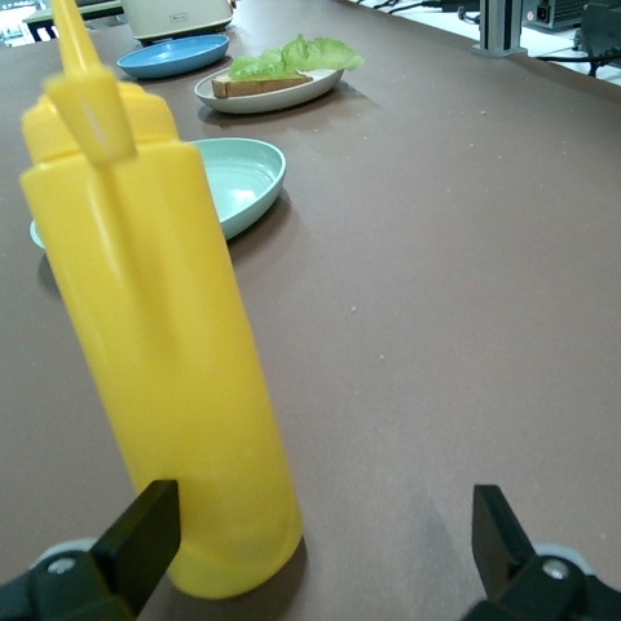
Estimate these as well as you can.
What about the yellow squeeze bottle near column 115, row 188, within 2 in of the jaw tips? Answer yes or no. no
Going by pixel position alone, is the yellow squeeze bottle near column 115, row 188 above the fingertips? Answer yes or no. yes
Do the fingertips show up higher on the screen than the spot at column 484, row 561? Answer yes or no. yes
